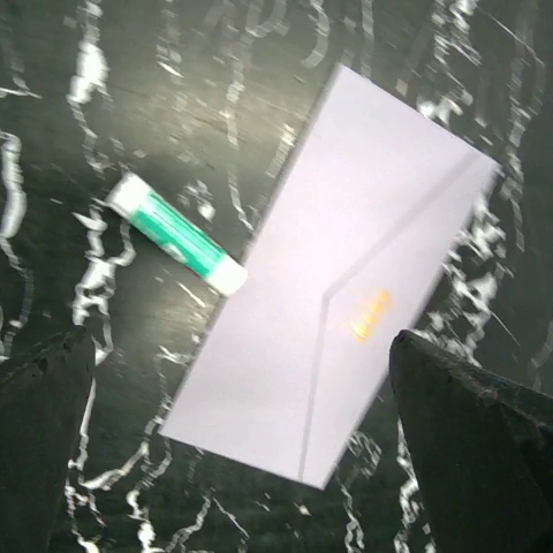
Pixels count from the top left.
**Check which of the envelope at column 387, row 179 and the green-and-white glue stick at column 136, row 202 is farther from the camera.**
The envelope

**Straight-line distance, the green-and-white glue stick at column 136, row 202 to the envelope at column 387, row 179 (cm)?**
13.5cm

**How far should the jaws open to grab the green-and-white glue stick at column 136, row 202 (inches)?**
0.7in

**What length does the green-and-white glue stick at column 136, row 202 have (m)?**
0.077m

